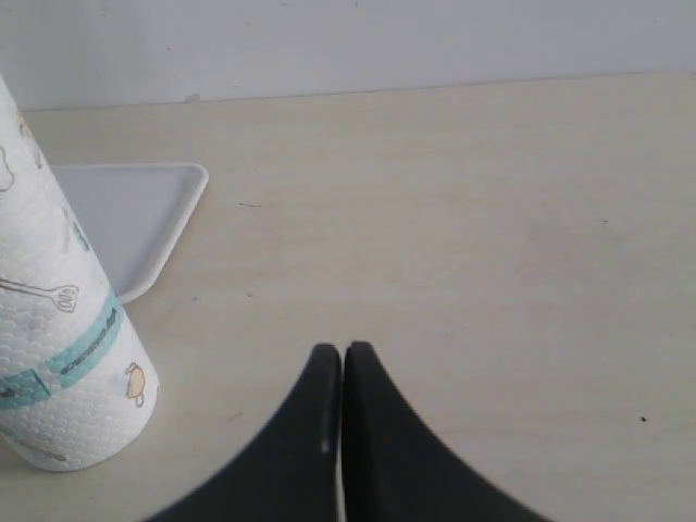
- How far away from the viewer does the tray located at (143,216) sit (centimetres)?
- 46.3 centimetres from the camera.
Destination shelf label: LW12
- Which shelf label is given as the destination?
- Shelf label LW12
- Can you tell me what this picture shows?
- A roll of printed paper towels stands in front of a shallow tray on a pale wooden surface, with dark gripper fingers at the bottom edge.
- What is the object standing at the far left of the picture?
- It is a roll of paper towels with kitchen-themed prints.
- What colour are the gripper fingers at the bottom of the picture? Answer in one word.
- Black
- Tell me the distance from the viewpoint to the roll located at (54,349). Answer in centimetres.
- The camera is 24.1 centimetres from the roll located at (54,349).
